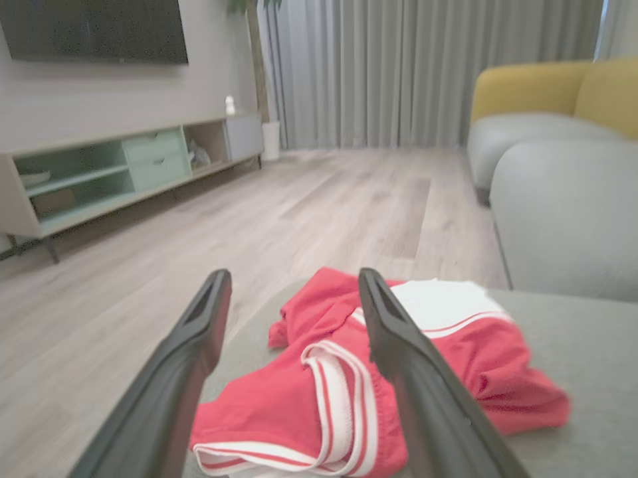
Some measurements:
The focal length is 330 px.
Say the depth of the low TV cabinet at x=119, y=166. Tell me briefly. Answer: Looks like 5.4 feet.
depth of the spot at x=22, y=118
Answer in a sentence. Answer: The camera is 4.8 feet from the spot at x=22, y=118.
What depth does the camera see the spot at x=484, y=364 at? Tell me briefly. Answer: Roughly 0.7 feet from the viewpoint.
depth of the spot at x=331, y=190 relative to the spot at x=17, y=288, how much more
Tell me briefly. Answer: Roughly 3.2 feet.
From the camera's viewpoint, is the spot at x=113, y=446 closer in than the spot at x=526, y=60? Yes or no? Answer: yes
